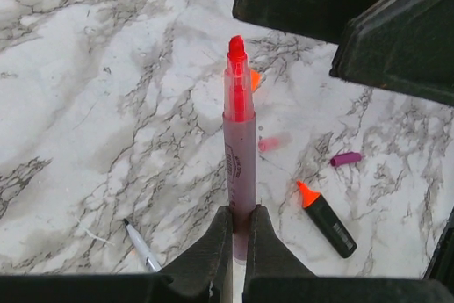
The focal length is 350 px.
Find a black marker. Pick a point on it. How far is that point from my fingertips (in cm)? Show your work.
Where the fingertips would meet: pixel (245, 214), depth ≈ 14.9 cm
Black marker: pixel (317, 208), depth ≈ 36.9 cm
Forward = object depth − fingertip depth = 36.9 − 14.9 = 22.0 cm
Right of the fingertips ≈ 6.7 cm
Down from the fingertips ≈ 2.1 cm
Total distance = √(forward² + right² + down²) = √(22.0² + 6.7² + 2.1²) = 23.1 cm
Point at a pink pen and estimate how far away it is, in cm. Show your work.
Location: (239, 116)
Edge pixels: (224, 148), (254, 148)
Size in the image = 254 − 224 = 30 px
Real size ≈ 1.0 cm
Depth = focal length × real size / size in the image = 350 × 1.0 / 30 = 11.7 cm
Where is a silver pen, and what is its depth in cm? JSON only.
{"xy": [147, 256], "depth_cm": 29.0}
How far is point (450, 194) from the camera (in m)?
0.498
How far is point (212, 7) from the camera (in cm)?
41.1
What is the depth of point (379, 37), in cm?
8.1
